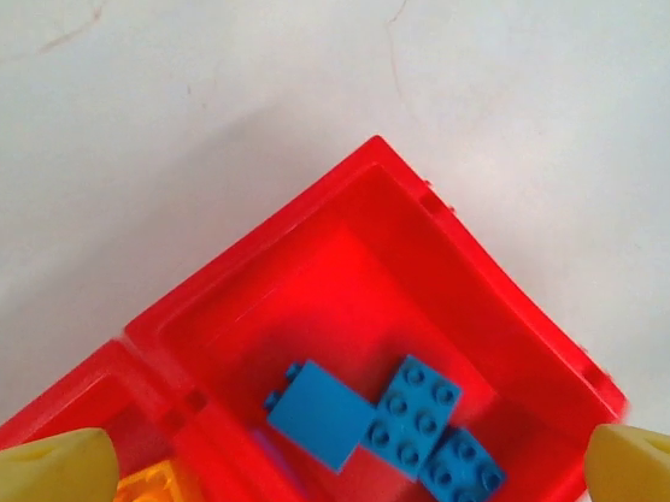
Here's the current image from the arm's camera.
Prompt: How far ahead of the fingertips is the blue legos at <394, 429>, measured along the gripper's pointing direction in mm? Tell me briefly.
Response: 97 mm from the fingertips.

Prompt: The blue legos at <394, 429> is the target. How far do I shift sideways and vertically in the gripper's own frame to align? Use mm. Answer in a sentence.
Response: Shift 22 mm right and 86 mm down.

